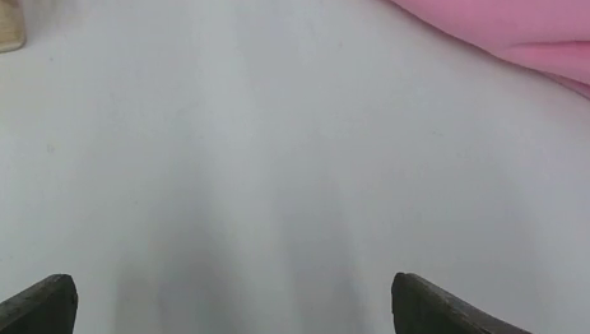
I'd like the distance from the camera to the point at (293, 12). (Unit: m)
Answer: About 0.241m.
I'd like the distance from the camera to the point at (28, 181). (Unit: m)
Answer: About 0.189m.
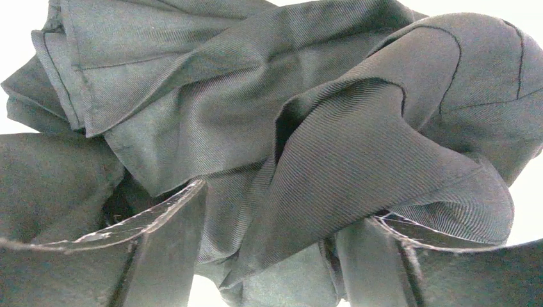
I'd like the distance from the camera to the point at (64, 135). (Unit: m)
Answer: About 0.230m.
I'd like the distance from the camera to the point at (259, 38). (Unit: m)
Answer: About 0.176m.
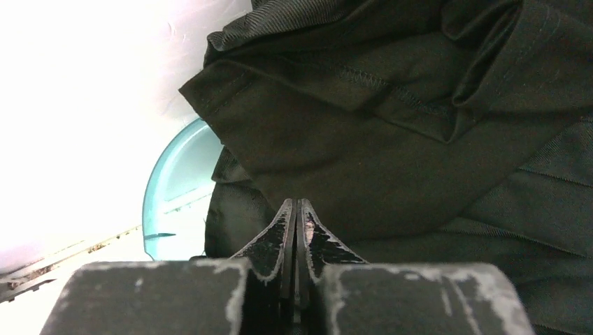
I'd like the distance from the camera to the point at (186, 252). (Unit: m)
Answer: About 0.228m.
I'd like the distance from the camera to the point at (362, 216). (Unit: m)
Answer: About 0.194m.
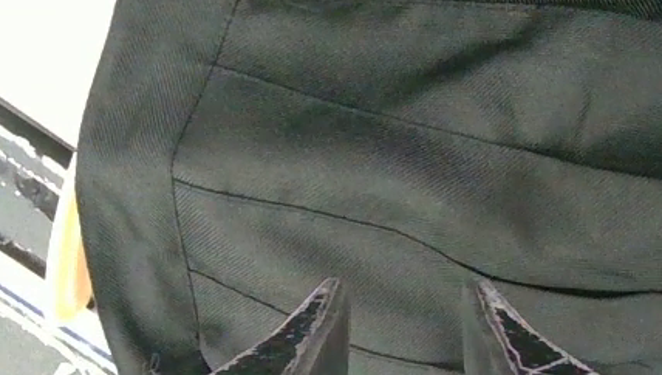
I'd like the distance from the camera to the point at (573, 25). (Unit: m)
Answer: About 0.176m.
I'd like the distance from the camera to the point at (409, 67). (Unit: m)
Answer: About 0.201m.
